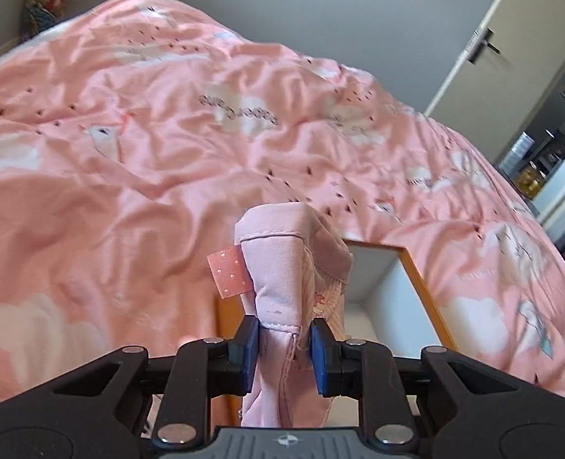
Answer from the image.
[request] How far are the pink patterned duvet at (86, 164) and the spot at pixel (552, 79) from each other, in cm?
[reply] around 287.2 cm
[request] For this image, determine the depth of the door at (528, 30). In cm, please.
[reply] around 173.2 cm
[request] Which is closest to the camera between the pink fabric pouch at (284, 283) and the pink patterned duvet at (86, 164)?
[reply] the pink fabric pouch
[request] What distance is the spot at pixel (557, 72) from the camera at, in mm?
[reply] around 1933 mm
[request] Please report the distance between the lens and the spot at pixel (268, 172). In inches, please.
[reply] around 24.9 in
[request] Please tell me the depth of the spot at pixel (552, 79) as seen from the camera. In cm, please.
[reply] around 197.7 cm
